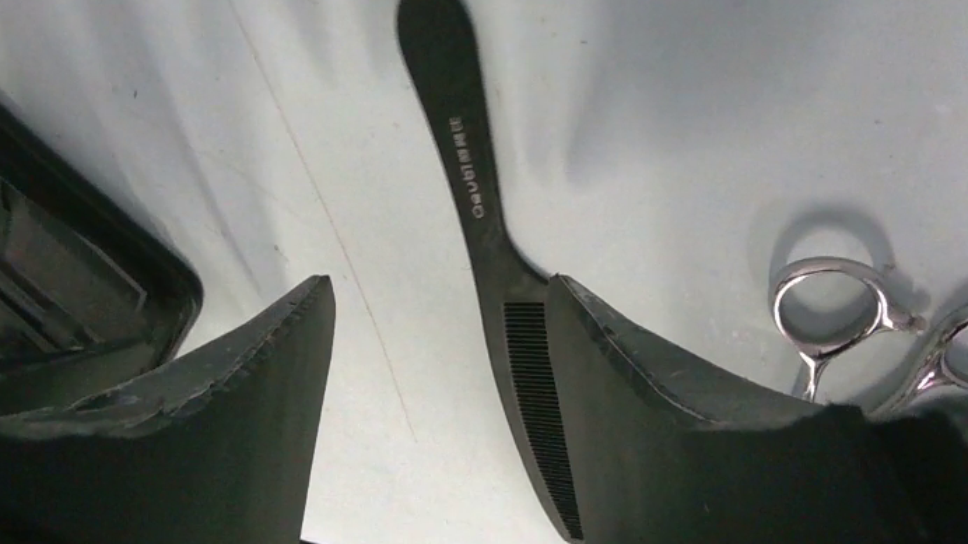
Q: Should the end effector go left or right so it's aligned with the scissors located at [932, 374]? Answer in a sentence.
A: The side of the gripper that the scissors located at [932, 374] is on is the right.
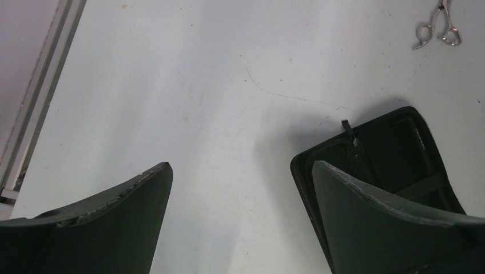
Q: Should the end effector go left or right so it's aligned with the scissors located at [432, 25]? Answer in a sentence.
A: The side of the gripper that the scissors located at [432, 25] is on is the right.
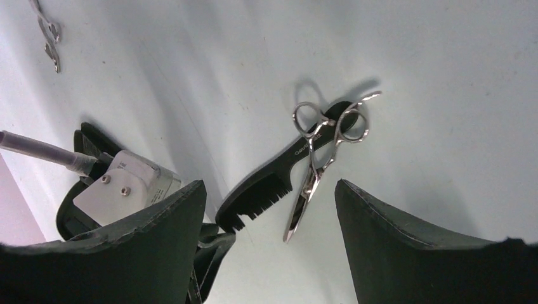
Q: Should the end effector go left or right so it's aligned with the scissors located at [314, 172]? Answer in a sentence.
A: The side of the gripper that the scissors located at [314, 172] is on is the right.
